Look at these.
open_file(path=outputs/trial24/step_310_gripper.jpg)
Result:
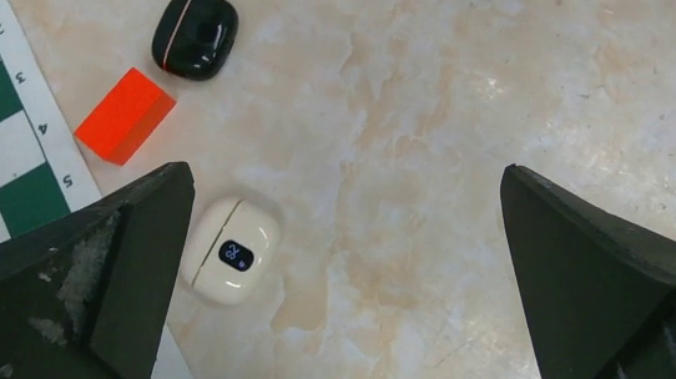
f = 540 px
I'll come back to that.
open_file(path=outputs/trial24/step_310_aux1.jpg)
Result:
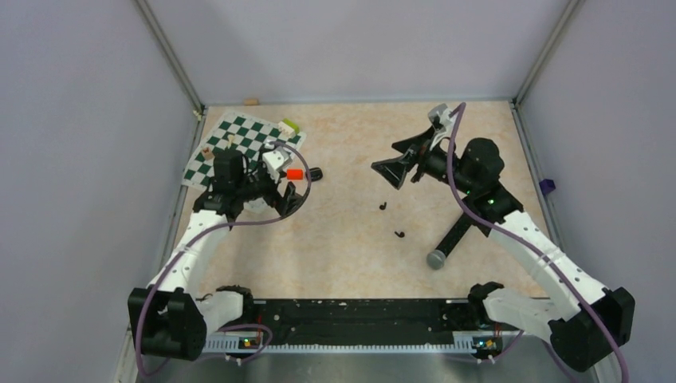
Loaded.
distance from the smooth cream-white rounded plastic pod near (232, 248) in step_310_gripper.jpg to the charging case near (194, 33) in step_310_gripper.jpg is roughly 12.5 centimetres
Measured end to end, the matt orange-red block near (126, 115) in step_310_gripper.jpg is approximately 4.9 centimetres.
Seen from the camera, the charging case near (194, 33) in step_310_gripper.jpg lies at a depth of 31.3 centimetres.
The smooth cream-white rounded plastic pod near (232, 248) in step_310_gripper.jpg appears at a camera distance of 28.2 centimetres.
